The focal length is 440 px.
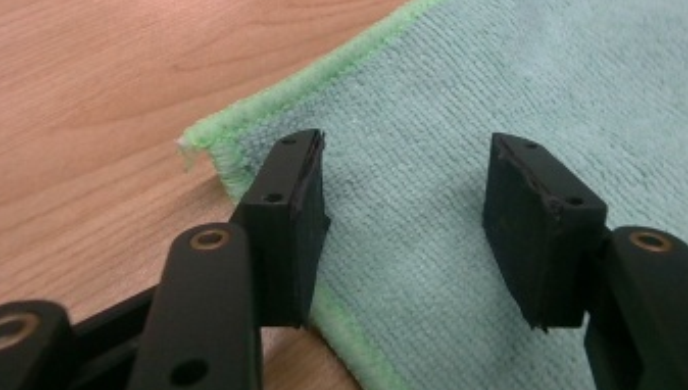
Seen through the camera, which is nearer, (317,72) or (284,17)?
(317,72)

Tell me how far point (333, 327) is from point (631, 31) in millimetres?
125

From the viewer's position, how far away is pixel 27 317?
0.061m

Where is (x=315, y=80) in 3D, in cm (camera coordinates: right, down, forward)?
(-0.7, -2.8, 10.9)

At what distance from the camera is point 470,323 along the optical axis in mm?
89

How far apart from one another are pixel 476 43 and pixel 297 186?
0.241ft

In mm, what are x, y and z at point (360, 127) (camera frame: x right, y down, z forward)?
(4, -16, 107)

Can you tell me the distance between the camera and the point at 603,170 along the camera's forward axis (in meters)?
0.103

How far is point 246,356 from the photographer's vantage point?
0.053m

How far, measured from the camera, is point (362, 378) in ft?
0.287

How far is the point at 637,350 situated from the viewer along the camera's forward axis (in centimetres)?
5.9

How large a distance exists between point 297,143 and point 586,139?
0.242 ft

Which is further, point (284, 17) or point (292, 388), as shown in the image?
point (284, 17)

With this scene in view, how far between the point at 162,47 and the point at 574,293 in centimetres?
12.1

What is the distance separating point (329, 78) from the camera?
111 millimetres

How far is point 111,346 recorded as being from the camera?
0.224 ft

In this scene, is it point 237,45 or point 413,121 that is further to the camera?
point 237,45
